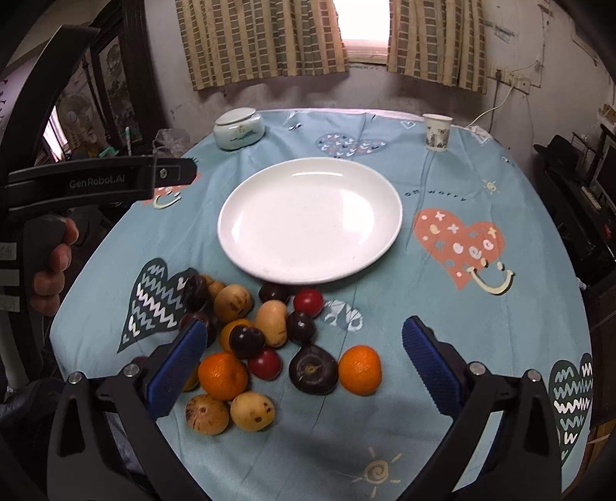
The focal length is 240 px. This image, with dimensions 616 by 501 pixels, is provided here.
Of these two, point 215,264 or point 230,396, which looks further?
point 215,264

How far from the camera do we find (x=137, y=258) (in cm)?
33.0

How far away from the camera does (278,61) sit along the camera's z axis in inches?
33.10

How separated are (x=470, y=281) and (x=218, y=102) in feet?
4.95

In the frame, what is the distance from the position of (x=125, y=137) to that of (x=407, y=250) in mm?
1929

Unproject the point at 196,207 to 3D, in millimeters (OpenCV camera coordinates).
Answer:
(-197, -80, 393)

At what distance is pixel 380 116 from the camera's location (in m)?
0.59

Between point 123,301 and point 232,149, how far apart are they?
17.20 inches

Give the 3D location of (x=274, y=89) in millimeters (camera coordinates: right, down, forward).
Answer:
(-162, -868, 1047)

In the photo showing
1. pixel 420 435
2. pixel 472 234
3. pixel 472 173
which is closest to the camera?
pixel 420 435

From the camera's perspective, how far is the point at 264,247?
0.31 meters

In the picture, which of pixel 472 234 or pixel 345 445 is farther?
pixel 472 234

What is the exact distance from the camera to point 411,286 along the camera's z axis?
253 mm

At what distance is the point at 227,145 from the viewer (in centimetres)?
52.8

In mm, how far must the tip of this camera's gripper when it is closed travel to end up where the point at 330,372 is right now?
92

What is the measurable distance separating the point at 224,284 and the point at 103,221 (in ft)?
6.71

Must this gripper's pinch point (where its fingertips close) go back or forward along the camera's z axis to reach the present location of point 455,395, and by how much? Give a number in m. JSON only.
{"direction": "back", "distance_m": 0.072}

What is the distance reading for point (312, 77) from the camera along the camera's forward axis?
95.3cm

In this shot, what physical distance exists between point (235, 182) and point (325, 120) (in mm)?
354

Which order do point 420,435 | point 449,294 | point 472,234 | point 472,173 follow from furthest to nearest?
point 472,173, point 472,234, point 449,294, point 420,435

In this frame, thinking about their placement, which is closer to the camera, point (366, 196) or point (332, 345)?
point (332, 345)

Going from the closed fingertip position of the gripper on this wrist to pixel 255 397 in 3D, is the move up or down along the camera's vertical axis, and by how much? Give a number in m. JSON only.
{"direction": "down", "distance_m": 0.087}

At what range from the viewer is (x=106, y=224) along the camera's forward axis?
4.916 ft

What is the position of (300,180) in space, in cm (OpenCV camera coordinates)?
(-0.8, -12.1, 39.1)

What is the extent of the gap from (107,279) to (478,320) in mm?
555

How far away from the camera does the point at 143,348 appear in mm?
229

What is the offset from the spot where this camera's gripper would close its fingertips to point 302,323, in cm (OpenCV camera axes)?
(-0.3, 3.0, 8.3)
